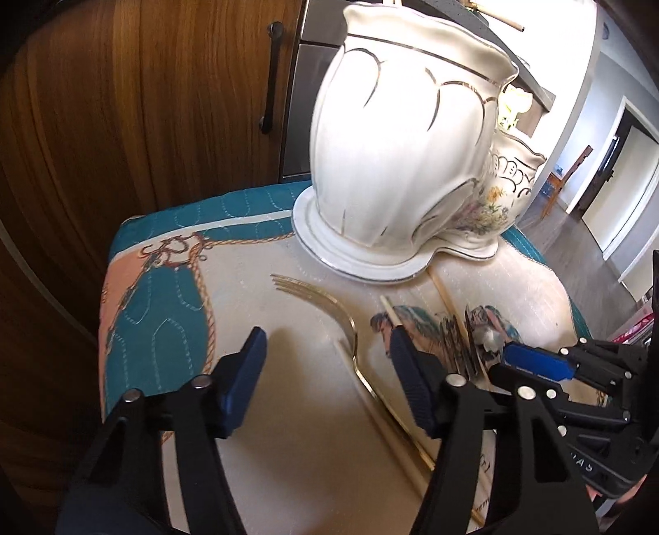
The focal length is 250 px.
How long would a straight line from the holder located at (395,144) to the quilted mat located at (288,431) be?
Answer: About 13.3 cm.
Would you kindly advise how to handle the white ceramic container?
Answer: Hold it gently and steadily by its sides, since ceramic can chip or break if knocked or dropped.
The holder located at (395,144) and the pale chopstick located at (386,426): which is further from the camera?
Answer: The pale chopstick.
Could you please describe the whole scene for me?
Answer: A black gripper with blue parts reaches over a surface covered in patterned teal and cream fabric. Forks and pale sticks lie on the fabric in front of white ceramic containers with metallic trim. Behind them are wooden cabinet doors, and a hallway with a chair and an open doorway is visible to the right.
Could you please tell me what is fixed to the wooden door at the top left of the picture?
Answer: A black handle
